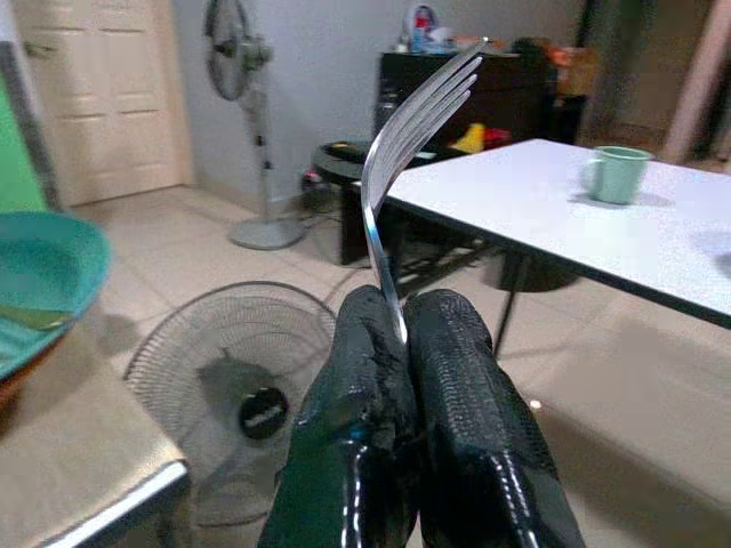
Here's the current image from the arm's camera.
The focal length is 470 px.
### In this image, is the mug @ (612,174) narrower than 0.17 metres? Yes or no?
Yes.

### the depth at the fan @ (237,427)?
It's about 76.3 centimetres away.

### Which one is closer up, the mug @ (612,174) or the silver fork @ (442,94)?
The silver fork, by the look of it.

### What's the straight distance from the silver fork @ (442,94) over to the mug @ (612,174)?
My estimate is 67.1 centimetres.

